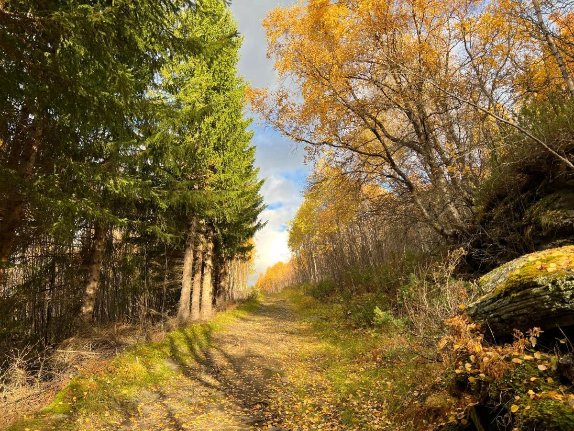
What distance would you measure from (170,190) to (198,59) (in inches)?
237

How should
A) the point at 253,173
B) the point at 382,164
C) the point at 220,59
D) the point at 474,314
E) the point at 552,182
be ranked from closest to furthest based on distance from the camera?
the point at 474,314 → the point at 552,182 → the point at 382,164 → the point at 220,59 → the point at 253,173

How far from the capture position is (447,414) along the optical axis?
309 centimetres

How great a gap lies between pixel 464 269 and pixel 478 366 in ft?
17.0

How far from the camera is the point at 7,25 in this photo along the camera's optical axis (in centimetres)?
392

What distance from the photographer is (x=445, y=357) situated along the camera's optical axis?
3.67 m

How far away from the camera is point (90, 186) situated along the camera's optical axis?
6.12 metres

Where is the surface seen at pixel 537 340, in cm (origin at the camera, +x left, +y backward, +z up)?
(-256, -287, -127)

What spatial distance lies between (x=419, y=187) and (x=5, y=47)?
32.7 ft

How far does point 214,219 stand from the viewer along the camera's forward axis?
37.7ft

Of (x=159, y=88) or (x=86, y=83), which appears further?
(x=159, y=88)

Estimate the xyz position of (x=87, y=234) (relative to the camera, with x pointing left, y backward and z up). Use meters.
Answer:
(6.38, -9.01, -0.61)

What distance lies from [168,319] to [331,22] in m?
11.1

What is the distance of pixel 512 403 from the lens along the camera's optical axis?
2525 millimetres

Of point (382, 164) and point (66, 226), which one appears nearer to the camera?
point (66, 226)

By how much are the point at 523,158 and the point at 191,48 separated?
6355 mm

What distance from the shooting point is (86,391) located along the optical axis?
480cm

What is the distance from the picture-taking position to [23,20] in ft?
12.9

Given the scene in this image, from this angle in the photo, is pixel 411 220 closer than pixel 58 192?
No

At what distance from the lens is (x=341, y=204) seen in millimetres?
10398

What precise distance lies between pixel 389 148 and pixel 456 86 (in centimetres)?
239

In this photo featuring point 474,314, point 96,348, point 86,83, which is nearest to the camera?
point 474,314

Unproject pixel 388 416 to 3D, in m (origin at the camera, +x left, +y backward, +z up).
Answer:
(-1.51, -4.18, -2.99)
